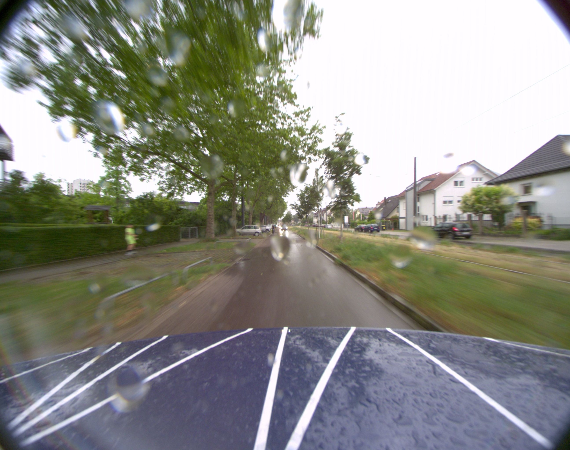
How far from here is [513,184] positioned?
952 inches

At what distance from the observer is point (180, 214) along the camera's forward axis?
85.7 feet

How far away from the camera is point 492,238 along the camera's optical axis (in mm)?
18549

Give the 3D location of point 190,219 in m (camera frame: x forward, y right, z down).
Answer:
(23.22, -11.10, -0.93)

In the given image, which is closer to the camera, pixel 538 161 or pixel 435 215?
pixel 538 161

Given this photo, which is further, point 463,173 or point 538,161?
point 463,173

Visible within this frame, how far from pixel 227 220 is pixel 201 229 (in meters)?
10.4

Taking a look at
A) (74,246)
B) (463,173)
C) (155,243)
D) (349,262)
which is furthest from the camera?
(463,173)

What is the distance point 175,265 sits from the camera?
8634 millimetres

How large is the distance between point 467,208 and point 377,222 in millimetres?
22874

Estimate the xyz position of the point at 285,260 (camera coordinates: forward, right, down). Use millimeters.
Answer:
(9593, -43, 1596)

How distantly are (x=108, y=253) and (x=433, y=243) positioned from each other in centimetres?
2084

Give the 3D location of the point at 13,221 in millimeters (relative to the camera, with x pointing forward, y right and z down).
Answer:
(11382, -15487, -321)

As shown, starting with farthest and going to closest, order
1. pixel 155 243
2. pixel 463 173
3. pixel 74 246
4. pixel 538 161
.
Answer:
pixel 463 173
pixel 538 161
pixel 155 243
pixel 74 246

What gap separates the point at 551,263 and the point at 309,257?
9556 millimetres

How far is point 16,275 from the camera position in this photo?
6980 mm

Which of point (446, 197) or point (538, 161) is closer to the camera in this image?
point (538, 161)

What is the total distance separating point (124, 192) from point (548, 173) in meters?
49.9

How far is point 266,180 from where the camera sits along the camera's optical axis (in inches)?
561

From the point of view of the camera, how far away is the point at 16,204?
9.90 m

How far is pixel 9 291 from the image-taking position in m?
5.03

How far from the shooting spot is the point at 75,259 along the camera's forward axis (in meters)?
9.16

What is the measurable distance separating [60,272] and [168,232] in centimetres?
923
